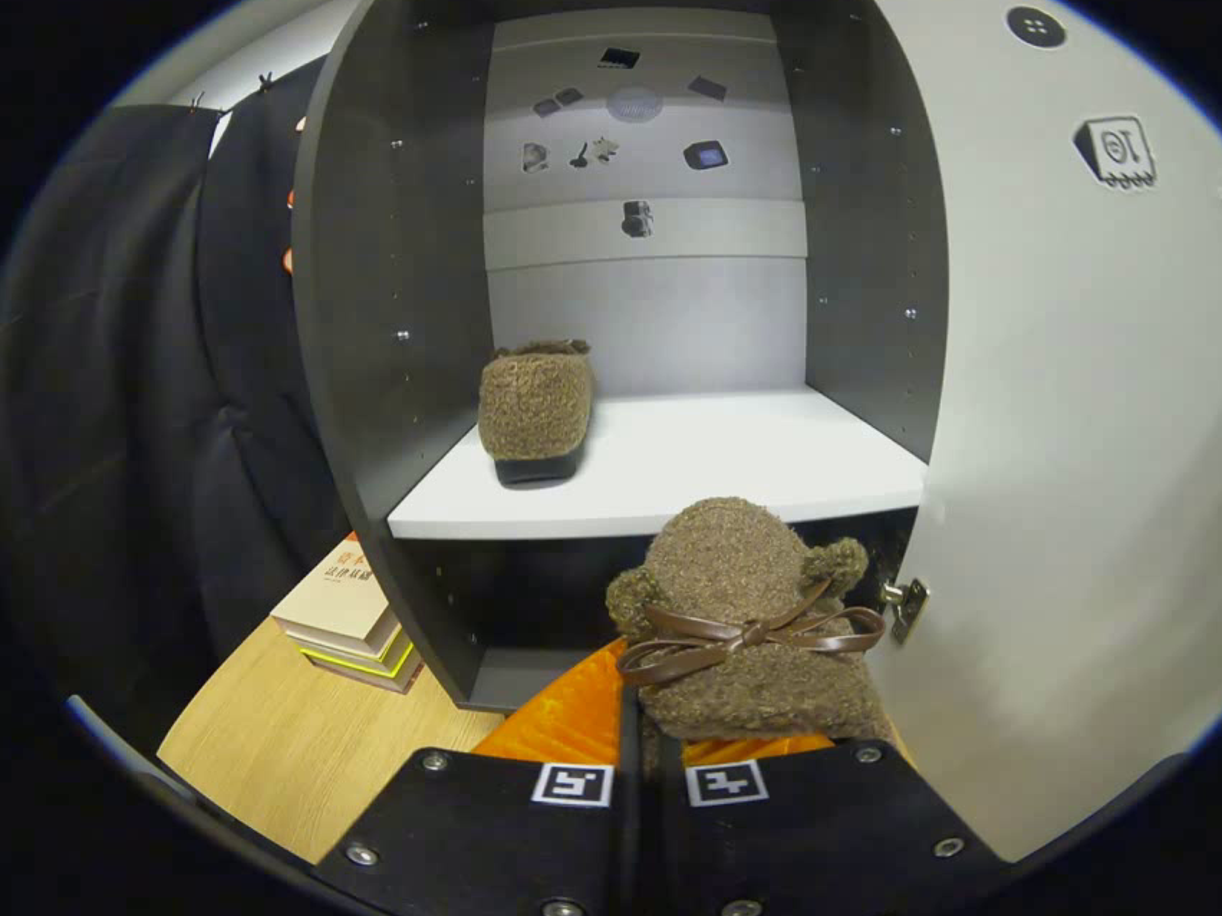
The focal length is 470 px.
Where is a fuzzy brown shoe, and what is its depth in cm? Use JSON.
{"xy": [539, 378], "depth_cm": 27.4}
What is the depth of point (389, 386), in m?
0.26
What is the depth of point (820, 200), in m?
0.38
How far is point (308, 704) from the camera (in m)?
0.35
